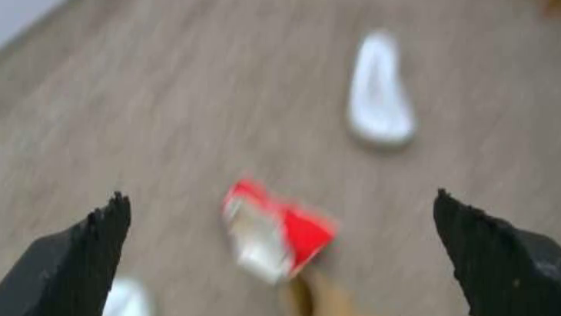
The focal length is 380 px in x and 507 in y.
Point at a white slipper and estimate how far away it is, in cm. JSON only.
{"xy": [380, 111], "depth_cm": 64.7}
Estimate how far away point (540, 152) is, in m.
0.62
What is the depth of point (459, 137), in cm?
64.9
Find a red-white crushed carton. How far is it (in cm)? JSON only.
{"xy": [277, 234], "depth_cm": 46.3}
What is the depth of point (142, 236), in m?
0.54
